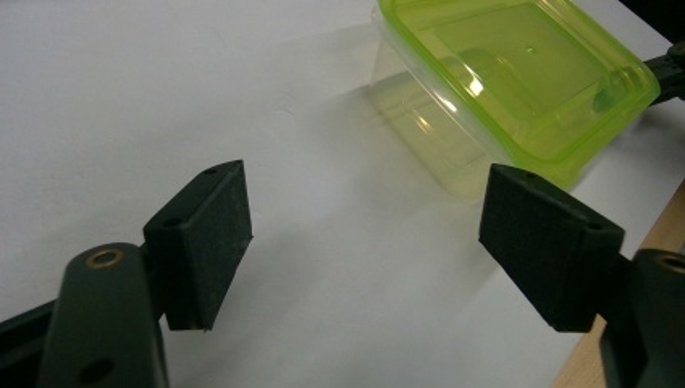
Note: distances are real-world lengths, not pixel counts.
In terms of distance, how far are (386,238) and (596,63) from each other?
0.163 m

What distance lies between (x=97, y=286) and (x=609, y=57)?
0.259m

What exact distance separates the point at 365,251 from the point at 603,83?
161 mm

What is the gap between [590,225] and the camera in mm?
72

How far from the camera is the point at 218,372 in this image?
4.13 inches

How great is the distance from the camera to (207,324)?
78mm

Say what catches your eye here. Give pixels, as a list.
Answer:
- container (517, 86)

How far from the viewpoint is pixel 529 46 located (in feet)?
0.605

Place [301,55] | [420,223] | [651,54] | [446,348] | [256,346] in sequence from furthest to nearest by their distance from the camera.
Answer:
[651,54] → [301,55] → [420,223] → [446,348] → [256,346]

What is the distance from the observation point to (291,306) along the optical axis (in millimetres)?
122

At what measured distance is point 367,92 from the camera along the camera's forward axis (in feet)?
0.633

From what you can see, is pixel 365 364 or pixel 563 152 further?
pixel 563 152

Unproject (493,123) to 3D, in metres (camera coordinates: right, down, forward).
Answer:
(0.057, -0.027, 0.132)

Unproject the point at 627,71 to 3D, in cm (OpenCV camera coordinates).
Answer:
(15.8, -6.8, 19.3)

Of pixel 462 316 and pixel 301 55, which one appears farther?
pixel 301 55

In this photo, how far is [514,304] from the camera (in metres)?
0.154

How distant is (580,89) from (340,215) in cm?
14.0

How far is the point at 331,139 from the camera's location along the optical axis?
0.168 metres
